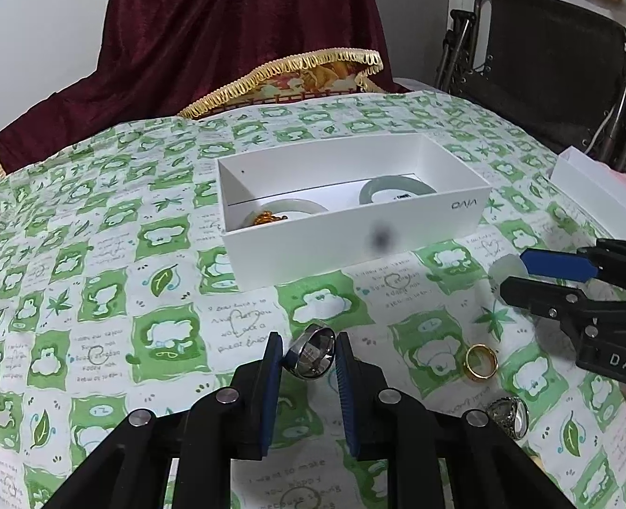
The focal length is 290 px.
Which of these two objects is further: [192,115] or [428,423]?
[192,115]

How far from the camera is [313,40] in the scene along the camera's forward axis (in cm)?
37.0

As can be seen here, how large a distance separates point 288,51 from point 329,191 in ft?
1.003

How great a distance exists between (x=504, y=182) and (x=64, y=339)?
16.56 inches

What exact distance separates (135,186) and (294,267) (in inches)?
8.33

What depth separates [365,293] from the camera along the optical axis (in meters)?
0.165

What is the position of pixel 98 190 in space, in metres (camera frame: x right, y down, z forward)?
(-0.249, -0.078, 0.264)

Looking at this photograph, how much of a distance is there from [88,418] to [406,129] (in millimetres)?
426

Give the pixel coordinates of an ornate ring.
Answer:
(508, 414)

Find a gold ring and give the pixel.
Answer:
(481, 360)

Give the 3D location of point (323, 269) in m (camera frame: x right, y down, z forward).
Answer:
(0.006, 0.009, 0.174)

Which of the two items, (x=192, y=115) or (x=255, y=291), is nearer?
(x=255, y=291)

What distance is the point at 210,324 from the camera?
0.484ft

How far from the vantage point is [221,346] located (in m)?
0.140

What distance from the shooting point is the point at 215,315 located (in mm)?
152

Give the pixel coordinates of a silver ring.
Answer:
[311,352]

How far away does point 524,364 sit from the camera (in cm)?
12.6

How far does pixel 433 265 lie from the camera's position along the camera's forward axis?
18.1 centimetres

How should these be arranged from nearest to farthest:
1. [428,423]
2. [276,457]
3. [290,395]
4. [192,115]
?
[428,423] → [276,457] → [290,395] → [192,115]

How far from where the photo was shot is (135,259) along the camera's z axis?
0.181 meters
